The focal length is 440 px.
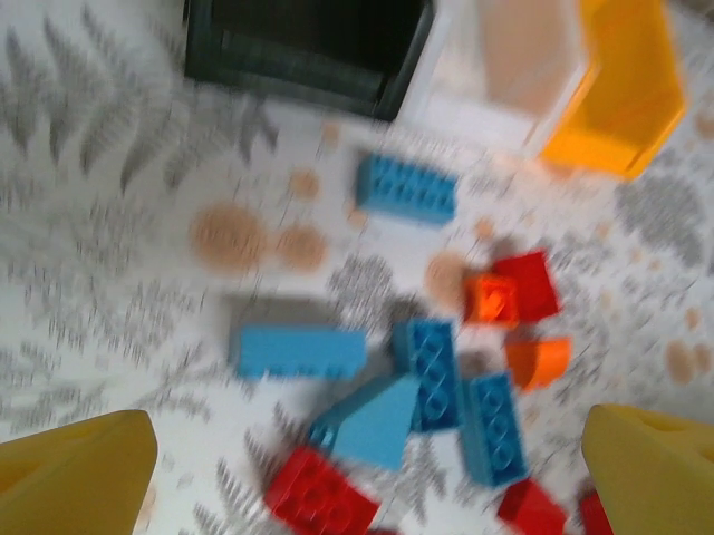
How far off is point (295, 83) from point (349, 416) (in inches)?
6.82

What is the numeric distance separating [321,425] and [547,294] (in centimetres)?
18.1

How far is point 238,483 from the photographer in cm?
21.1

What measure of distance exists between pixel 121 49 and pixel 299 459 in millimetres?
233

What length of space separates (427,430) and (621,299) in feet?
0.792

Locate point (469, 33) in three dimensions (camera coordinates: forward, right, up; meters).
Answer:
(0.354, 0.089, 0.193)

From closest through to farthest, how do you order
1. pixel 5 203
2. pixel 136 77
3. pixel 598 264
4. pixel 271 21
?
1. pixel 5 203
2. pixel 136 77
3. pixel 271 21
4. pixel 598 264

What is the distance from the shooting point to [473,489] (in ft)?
0.883

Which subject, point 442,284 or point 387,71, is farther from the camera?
point 442,284

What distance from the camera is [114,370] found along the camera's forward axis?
7.80 inches

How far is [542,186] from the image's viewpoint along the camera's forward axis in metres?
0.359

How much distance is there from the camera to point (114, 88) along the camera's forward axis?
22.4cm

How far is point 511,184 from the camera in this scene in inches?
13.49

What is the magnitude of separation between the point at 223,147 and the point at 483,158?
7.68 inches

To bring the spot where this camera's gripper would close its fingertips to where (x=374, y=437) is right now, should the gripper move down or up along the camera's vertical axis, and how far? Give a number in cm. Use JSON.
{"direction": "down", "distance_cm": 4.9}

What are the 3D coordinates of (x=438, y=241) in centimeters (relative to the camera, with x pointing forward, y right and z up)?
(29.8, 5.3, 1.8)

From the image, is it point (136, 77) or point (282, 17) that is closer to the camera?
point (136, 77)

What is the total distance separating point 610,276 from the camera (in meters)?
0.374

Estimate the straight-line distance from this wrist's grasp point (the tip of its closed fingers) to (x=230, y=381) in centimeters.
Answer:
14.5

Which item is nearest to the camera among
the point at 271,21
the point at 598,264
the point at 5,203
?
the point at 5,203

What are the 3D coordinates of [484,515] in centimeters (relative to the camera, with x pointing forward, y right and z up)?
(26.9, 7.7, -15.5)

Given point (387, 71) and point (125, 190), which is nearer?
point (125, 190)

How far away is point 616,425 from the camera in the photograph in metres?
0.083

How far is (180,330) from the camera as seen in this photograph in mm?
214

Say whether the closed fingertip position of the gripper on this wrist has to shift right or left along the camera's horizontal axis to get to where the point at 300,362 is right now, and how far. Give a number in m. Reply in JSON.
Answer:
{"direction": "left", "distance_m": 0.030}

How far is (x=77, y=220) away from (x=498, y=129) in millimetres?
255

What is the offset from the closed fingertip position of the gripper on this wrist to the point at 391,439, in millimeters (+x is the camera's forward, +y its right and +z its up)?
(124, 13, -52)
